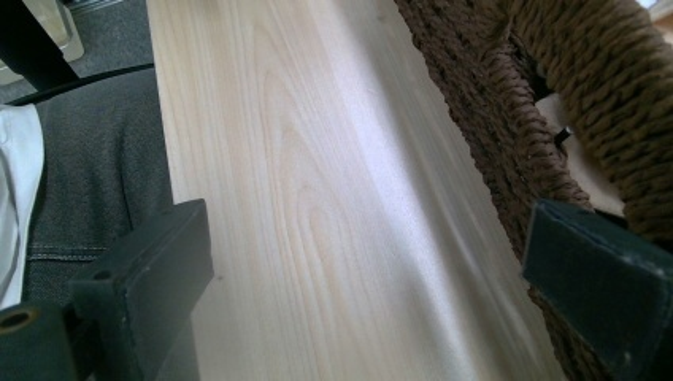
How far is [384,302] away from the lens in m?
0.164

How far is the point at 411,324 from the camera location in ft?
0.523

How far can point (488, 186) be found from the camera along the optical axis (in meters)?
0.176

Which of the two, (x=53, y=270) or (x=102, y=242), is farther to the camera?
(x=102, y=242)

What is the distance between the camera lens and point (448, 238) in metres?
0.171

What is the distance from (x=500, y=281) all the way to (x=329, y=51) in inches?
6.44

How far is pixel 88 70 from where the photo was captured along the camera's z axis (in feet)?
3.438

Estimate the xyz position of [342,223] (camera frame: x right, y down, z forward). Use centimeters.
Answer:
(0.3, 1.7, 17.8)

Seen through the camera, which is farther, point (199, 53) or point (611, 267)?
point (199, 53)

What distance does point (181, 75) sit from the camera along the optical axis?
0.219 meters

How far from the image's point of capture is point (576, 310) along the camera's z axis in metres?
0.075

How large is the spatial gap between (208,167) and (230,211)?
31 mm

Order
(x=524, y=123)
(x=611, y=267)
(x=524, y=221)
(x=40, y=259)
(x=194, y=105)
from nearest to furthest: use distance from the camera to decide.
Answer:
(x=611, y=267) < (x=524, y=123) < (x=524, y=221) < (x=194, y=105) < (x=40, y=259)

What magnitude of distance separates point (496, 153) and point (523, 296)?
0.222ft

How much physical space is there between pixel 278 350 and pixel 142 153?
8.60 inches

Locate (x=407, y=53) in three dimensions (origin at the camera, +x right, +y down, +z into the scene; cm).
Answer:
(4.4, -8.4, 21.2)

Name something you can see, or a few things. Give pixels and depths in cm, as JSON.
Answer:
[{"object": "woven wall", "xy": [508, 135], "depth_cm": 14.0}]

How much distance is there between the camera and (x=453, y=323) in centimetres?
15.8
